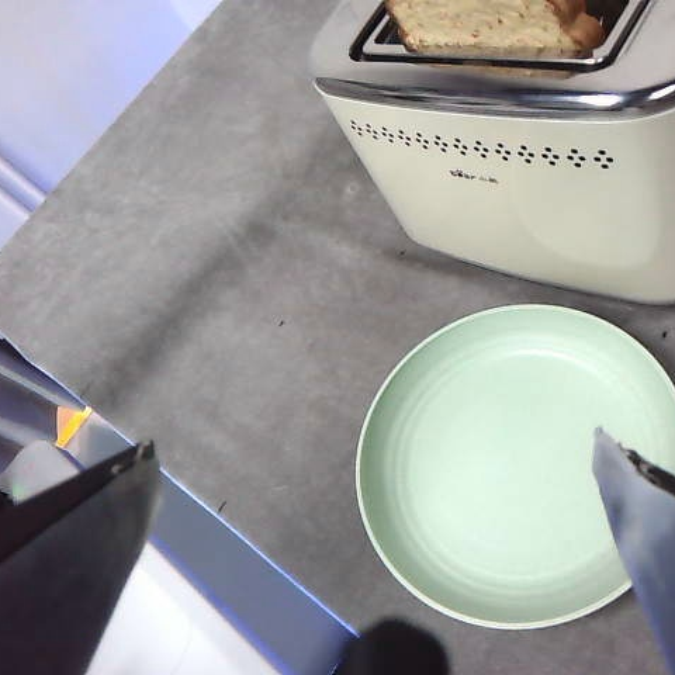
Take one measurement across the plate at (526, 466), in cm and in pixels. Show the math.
Physical size ≈ 20.5 cm
Edge pixels: (433, 609), (601, 318)
Size in the image = √((601 − 433)² + (609 − 318)²) = 336 px
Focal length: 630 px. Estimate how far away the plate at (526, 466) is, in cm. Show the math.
Depth = focal length × physical size / size in the image = 630 × 20.5 / 336 = 38.4 cm
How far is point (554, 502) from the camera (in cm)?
37.4
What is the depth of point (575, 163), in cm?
31.6
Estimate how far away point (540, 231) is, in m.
0.383
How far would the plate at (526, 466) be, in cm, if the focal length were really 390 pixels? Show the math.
Depth = focal length × physical size / size in the image = 390 × 20.5 / 336 = 23.8 cm
